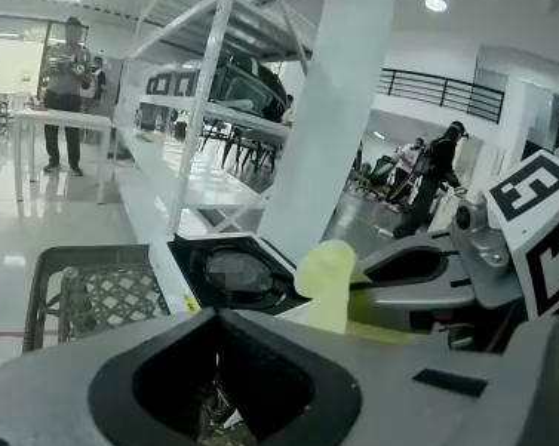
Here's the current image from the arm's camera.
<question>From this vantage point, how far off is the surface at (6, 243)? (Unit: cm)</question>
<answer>around 73.5 centimetres</answer>
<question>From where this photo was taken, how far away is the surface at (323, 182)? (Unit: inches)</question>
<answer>around 38.4 inches</answer>
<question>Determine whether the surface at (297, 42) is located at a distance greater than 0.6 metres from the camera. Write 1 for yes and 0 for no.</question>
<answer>1</answer>
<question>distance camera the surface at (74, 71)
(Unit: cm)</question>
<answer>around 127.6 centimetres</answer>
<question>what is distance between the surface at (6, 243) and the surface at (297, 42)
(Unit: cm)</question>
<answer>around 201.8 centimetres</answer>
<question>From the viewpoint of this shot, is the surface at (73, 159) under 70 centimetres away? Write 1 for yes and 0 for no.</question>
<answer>0</answer>
